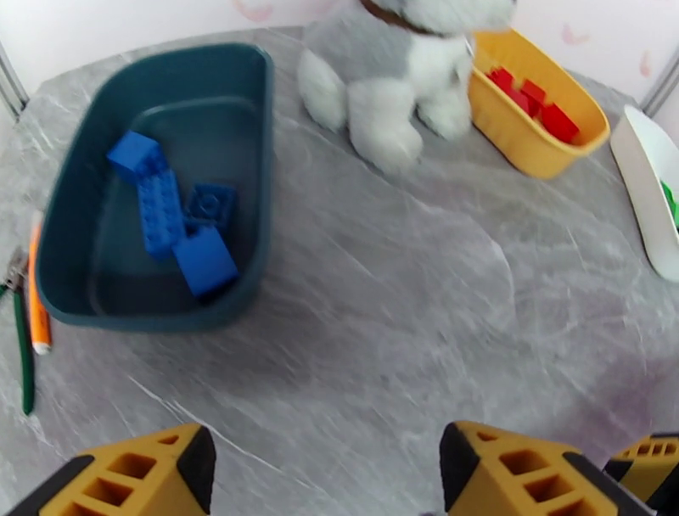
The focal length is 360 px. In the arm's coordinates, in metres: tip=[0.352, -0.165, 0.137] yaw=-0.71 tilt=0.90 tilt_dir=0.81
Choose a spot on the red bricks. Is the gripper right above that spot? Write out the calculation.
Red bricks: at (535, 98)
Where the gripper would land: (317, 427)
Offset right in the picture ~ 0.231 m
Offset up in the picture ~ 0.301 m
Picture right, in the arm's axes = (cos(yaw), sin(yaw)) = (cos(-0.71), sin(-0.71)) = (0.758, -0.652)
Picture up, in the arm's axes = (-sin(yaw), cos(yaw)) = (0.652, 0.758)
Move = offset right * picture right + offset up * picture up = 0.231 * (0.758, -0.652) + 0.301 * (0.652, 0.758) = (0.371, 0.078) m
Goal = tip + move = (0.352, -0.165) + (0.371, 0.078) = (0.723, -0.087) m
Distance to move = sqrt(0.371**2 + 0.078**2) = 0.379 m
Lined up (within 0.02 m)? 0.379 >= 0.02, so no
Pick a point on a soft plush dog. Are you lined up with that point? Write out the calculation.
Soft plush dog: at (391, 94)
Where the gripper would land: (317, 427)
Offset right in the picture ~ 0.046 m
Offset up in the picture ~ 0.214 m
Picture right, in the arm's axes = (cos(yaw), sin(yaw)) = (cos(-0.71), sin(-0.71)) = (0.758, -0.652)
Picture up, in the arm's axes = (-sin(yaw), cos(yaw)) = (0.652, 0.758)
Move = offset right * picture right + offset up * picture up = 0.046 * (0.758, -0.652) + 0.214 * (0.652, 0.758) = (0.174, 0.132) m
Goal = tip + move = (0.352, -0.165) + (0.174, 0.132) = (0.526, -0.033) m
Distance to move = sqrt(0.174**2 + 0.132**2) = 0.218 m
Lined up (within 0.02 m)? 0.218 >= 0.02, so no
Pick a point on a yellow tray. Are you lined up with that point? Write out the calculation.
Yellow tray: at (531, 149)
Where the gripper would land: (317, 427)
Offset right in the picture ~ 0.185 m
Offset up in the picture ~ 0.212 m
Picture right, in the arm's axes = (cos(yaw), sin(yaw)) = (cos(-0.71), sin(-0.71)) = (0.758, -0.652)
Picture up, in the arm's axes = (-sin(yaw), cos(yaw)) = (0.652, 0.758)
Move = offset right * picture right + offset up * picture up = 0.185 * (0.758, -0.652) + 0.212 * (0.652, 0.758) = (0.278, 0.040) m
Goal = tip + move = (0.352, -0.165) + (0.278, 0.040) = (0.630, -0.125) m
Distance to move = sqrt(0.278**2 + 0.040**2) = 0.281 m
Lined up (within 0.02 m)? 0.281 >= 0.02, so no
